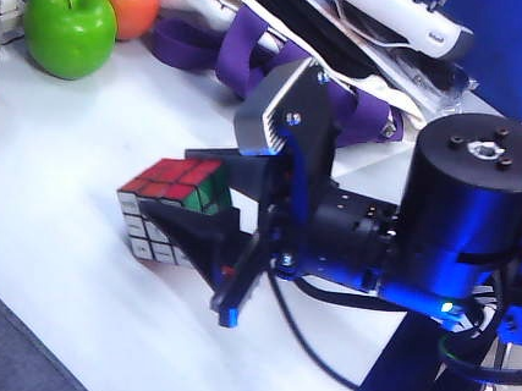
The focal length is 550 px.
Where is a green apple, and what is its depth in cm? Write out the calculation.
Pixel: (71, 27)
Opposite edges: (24, 22), (115, 37)
Size in pixels = √((115 − 24)² + (37 − 22)²) = 92 px
True size ≈ 7.7 cm
Depth = focal length × true size ÷ size in pixels = 550 × 7.7 ÷ 92 = 46.0 cm
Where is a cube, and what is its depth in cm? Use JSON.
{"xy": [193, 185], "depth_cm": 36.7}
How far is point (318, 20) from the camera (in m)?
0.59
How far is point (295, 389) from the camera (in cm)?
39.2
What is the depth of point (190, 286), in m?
0.42
